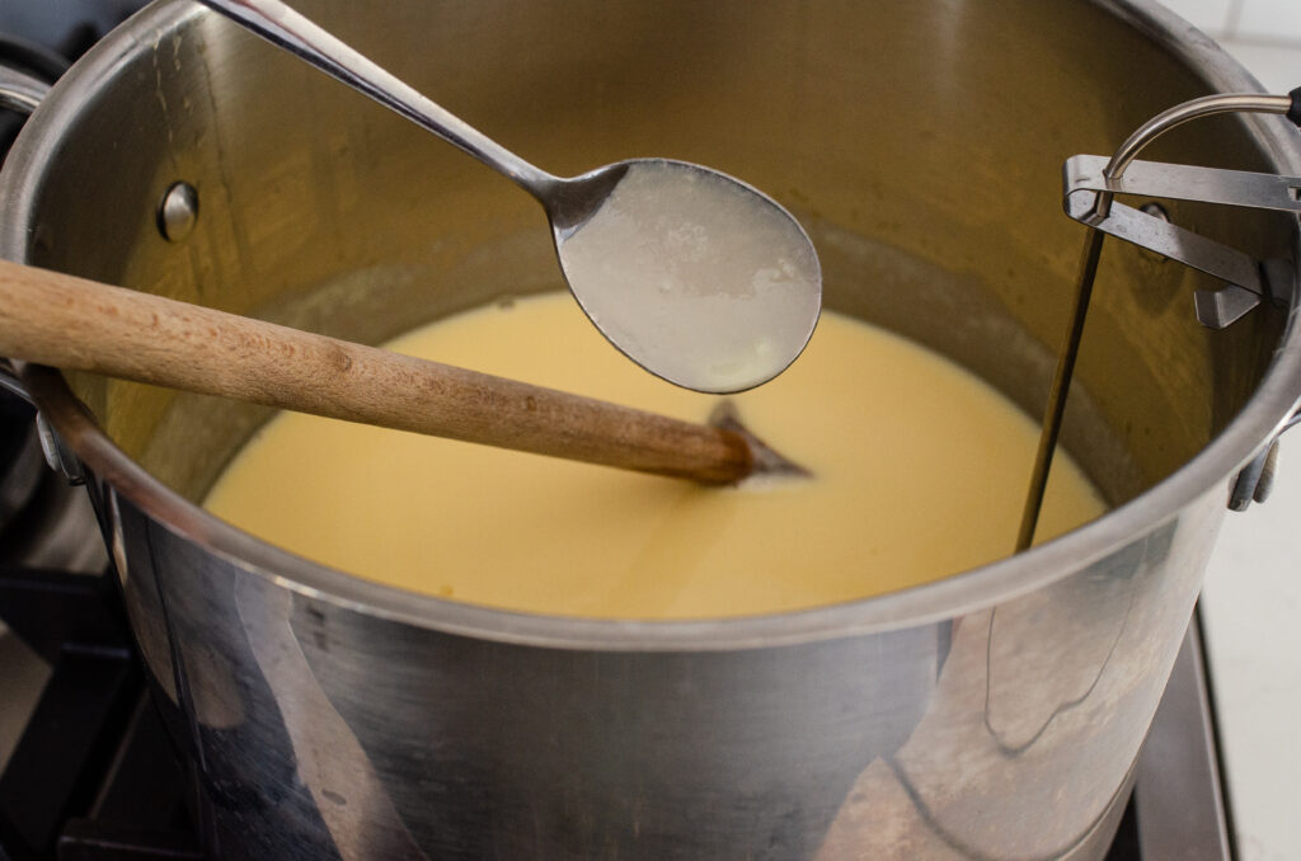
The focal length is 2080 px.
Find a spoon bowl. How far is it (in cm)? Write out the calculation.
Position in the image: (691, 273)
Edges: (569, 184), (806, 340)
Apparent size = sqrt((806 - 569)**2 + (340 - 184)**2) = 284 px
True size ~ 5.8 cm
Distance = focal length * true size / apparent size = 2080 * 5.8 / 284 = 42.5 cm
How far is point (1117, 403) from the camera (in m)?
0.468
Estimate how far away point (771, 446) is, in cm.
49.0
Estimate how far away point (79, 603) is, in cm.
44.8
